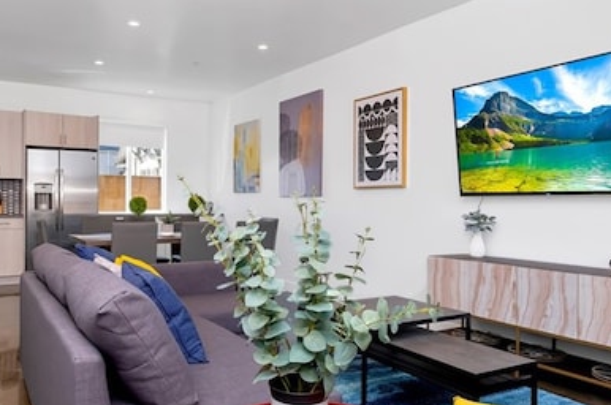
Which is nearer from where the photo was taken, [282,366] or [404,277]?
[282,366]

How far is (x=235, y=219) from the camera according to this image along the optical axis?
743cm

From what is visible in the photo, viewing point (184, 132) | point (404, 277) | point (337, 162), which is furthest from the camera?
point (184, 132)

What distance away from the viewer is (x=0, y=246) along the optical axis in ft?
20.7

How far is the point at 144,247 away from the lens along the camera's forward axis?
191 inches

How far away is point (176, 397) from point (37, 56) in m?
5.15

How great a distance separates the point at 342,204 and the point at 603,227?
2.56 metres

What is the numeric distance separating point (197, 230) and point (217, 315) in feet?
6.93

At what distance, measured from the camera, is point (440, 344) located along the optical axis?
2647mm

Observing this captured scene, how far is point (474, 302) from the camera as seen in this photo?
363 cm

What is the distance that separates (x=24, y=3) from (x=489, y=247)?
4.11m

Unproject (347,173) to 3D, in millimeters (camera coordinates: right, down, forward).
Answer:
(419, -297, 5351)

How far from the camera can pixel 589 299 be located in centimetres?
298

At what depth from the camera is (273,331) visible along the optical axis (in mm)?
1162

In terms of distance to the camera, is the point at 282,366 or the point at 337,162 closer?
the point at 282,366

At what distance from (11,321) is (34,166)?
2.70m

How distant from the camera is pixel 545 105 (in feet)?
11.5

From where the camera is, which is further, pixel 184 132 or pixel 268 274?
pixel 184 132

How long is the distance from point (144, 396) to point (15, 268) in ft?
18.9

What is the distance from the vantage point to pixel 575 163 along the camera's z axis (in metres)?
3.39

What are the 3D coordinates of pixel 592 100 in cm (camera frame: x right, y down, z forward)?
(173, -62, 326)

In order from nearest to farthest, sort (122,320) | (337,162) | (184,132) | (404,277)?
(122,320)
(404,277)
(337,162)
(184,132)

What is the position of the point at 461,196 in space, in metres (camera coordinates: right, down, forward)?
(1.22, -0.04, 4.17)
